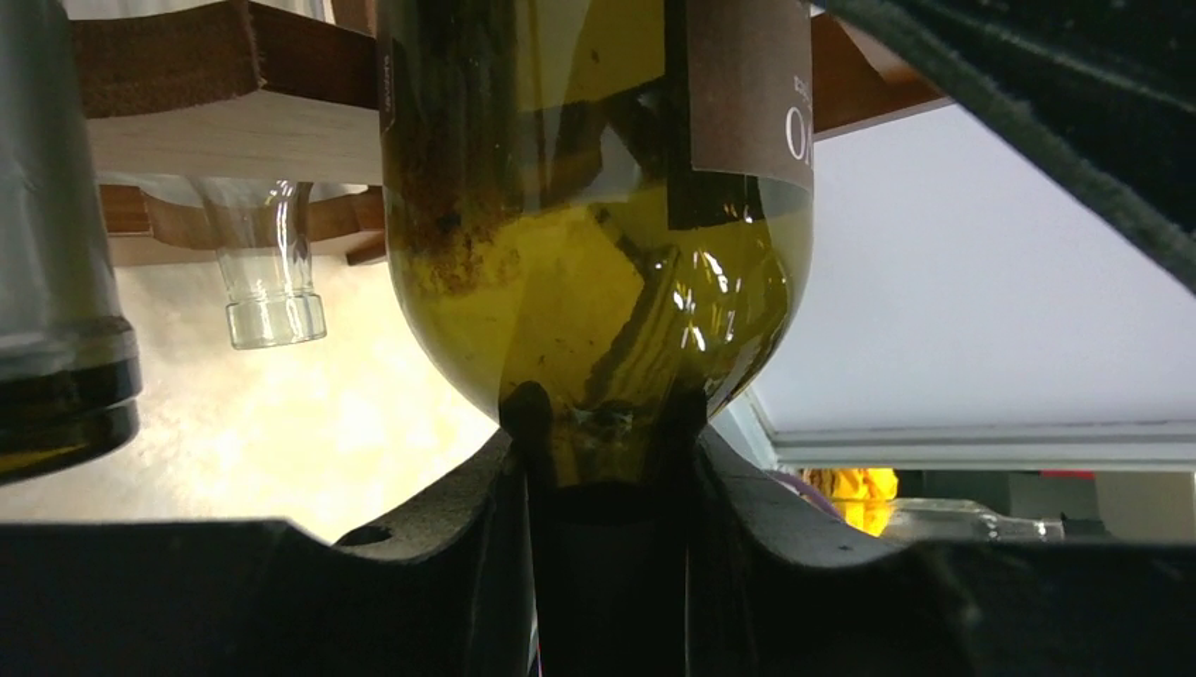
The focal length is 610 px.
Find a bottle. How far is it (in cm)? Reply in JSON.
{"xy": [600, 130], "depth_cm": 8.4}
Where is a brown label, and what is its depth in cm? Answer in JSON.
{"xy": [749, 34], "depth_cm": 8.5}
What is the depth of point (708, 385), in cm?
9.9
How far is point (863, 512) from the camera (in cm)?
73.7
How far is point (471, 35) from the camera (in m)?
0.085
